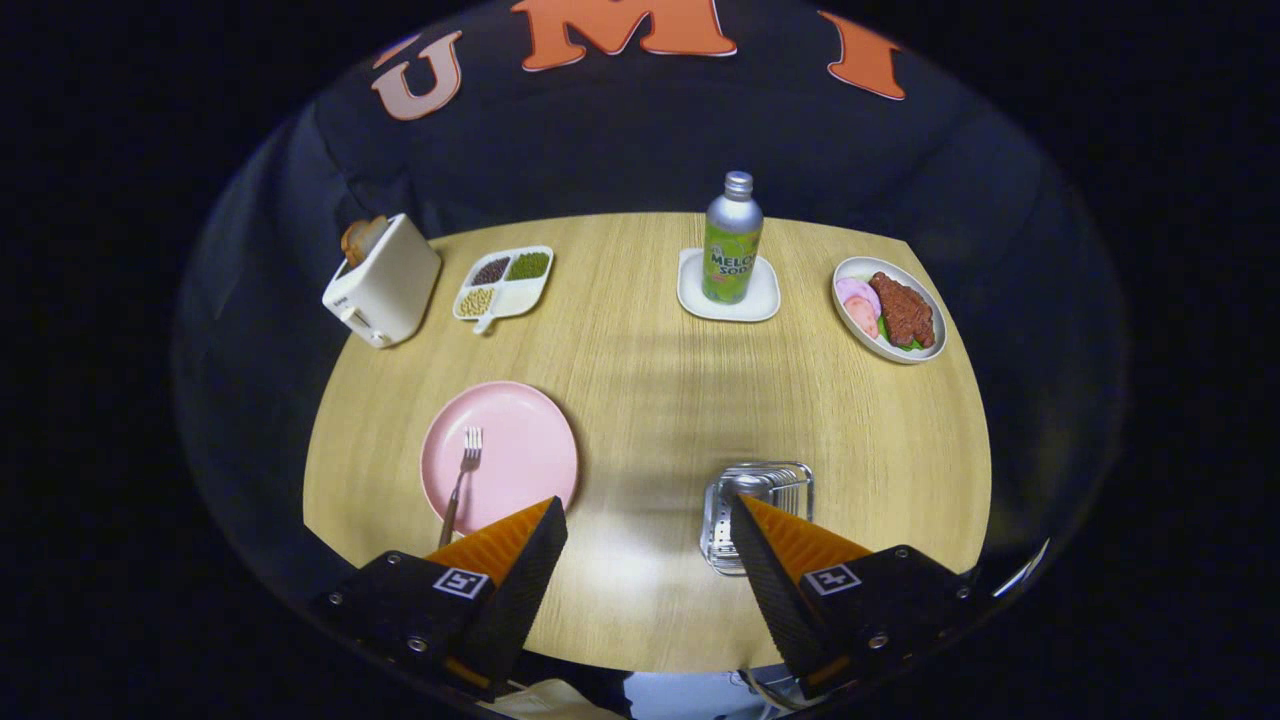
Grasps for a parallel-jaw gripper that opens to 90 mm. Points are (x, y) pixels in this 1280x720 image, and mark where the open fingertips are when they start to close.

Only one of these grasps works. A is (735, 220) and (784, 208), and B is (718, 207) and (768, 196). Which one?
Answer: B

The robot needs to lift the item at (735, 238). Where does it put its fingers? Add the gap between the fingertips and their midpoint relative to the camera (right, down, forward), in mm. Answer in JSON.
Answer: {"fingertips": [[707, 194], [766, 200]], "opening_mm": 57, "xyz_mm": [86, -194, 263]}

